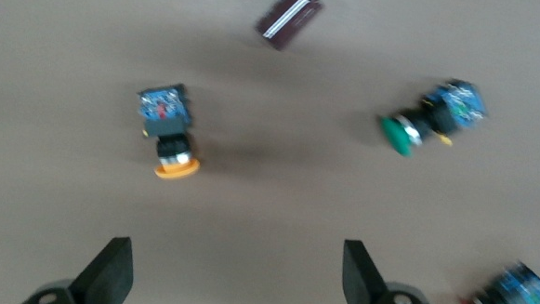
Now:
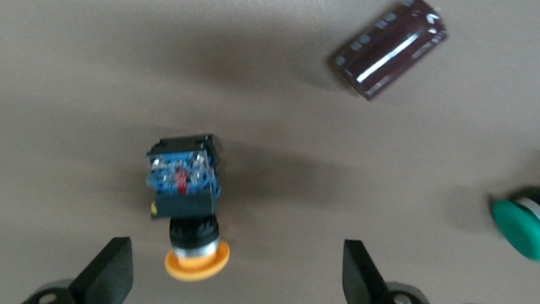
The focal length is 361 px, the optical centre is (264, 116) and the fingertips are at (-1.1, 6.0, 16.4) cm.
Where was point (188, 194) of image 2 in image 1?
[166, 118]
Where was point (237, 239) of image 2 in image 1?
[206, 158]
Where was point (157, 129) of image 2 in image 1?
[146, 82]
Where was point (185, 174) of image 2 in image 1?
[163, 105]
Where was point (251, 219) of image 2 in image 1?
[214, 143]
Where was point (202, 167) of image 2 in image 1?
[174, 101]
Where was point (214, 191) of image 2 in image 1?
[183, 117]
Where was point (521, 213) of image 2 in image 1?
[394, 123]
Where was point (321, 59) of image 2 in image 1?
[247, 27]
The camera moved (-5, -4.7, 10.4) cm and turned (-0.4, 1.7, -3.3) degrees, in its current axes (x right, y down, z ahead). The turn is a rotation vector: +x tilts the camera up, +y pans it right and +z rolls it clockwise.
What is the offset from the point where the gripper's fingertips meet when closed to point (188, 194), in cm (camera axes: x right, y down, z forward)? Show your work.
Same point in image 1: (166, 118)
Lens distortion: small
Without the rotation = (166, 118) rotated by (0.4, -1.7, 3.3) degrees = (155, 109)
Disparity in y = 109 - 194 = -85 px
Pixels from centre = 109 - 116 = -7 px
Depth = (focal length * move down - pixels from centre * move ahead) / disparity = (361 * (-4.7) - (-7) * 10.4) / (-85) = (-1696.7 - (-72.8)) / (-85) = -1623.9 / (-85) = 19.1 cm
Right of the camera = (x - centre x) * depth / focal length = (188 - 264) * 19.1 / 361 = -4.0 cm
Down from the camera = (y - centre y) * depth / focal length = (194 - 116) * 19.1 / 361 = 4.1 cm
From the fingertips = (right, down, depth) - fingertips = (-4.0, 4.1, 19.1) - (-1.1, 6.0, 16.4) = (-2.9, -1.9, 2.7) cm
Would closing now pinch that exact spot? no
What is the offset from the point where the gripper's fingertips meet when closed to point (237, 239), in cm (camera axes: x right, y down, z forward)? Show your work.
Same point in image 1: (206, 158)
Lens distortion: small
Without the rotation = (206, 158) rotated by (0.4, -1.7, 3.3) degrees = (193, 152)
Disparity in y = 152 - 239 = -87 px
Pixels from centre = 152 - 116 = 36 px
Depth = (focal length * move down - pixels from centre * move ahead) / disparity = (361 * (-4.7) - 36 * 10.4) / (-87) = (-1696.7 - 374.4) / (-87) = -2071.1 / (-87) = 23.8 cm
Right of the camera = (x - centre x) * depth / focal length = (237 - 264) * 23.8 / 361 = -1.8 cm
Down from the camera = (y - centre y) * depth / focal length = (239 - 116) * 23.8 / 361 = 8.1 cm
From the fingertips = (right, down, depth) - fingertips = (-1.8, 8.1, 23.8) - (-1.1, 6.0, 16.4) = (-0.7, 2.1, 7.4) cm
Would closing now pinch that exact spot? no
